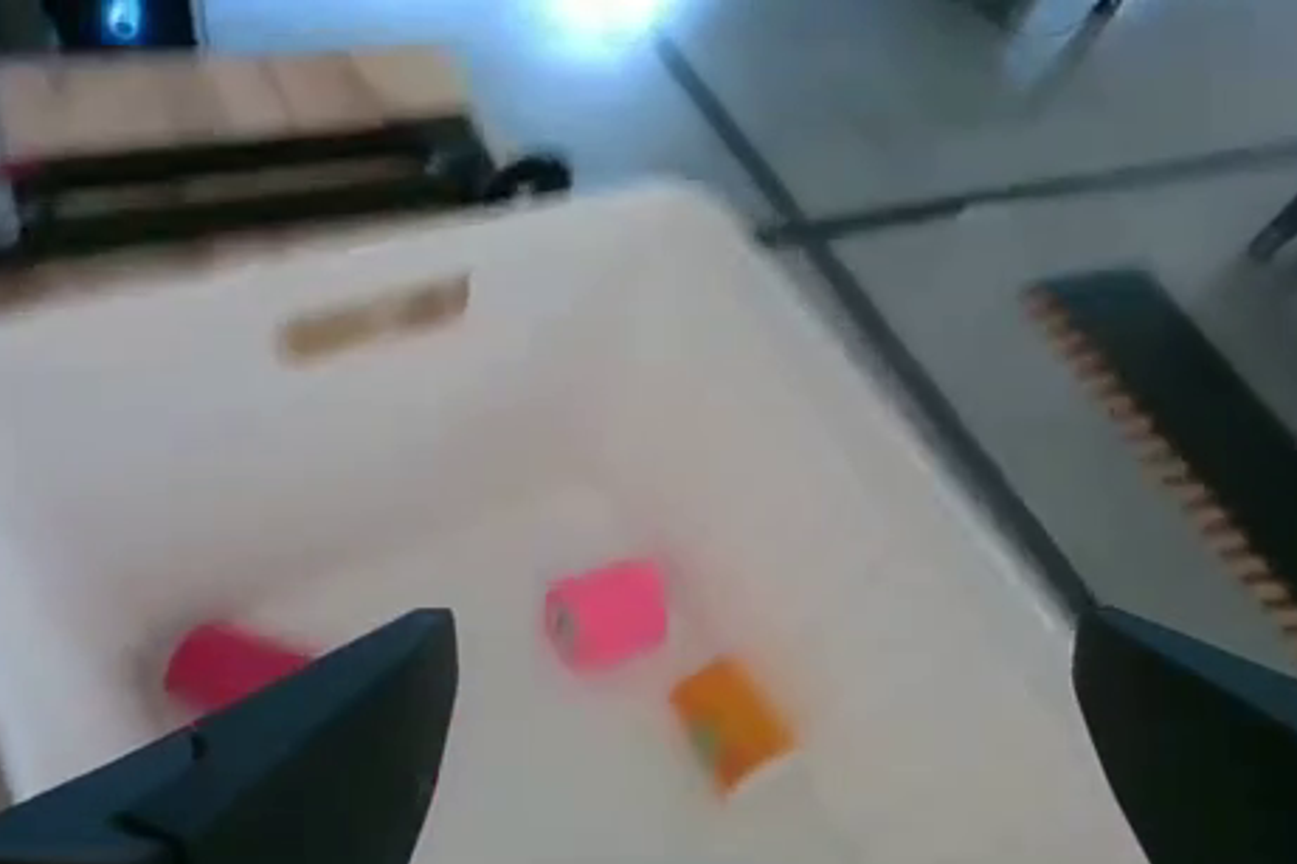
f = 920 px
**which one closer to camera, the pink roll or the bin?**
The bin.

**Could you tell me the width of the pink roll?**
0.068 m.

**If I drew a straight line from the bin @ (63, 367) to the pink roll @ (606, 612), how long would it be?**
0.259 m.

**What depth does the camera see the red cylinder at?**
0.421 m.

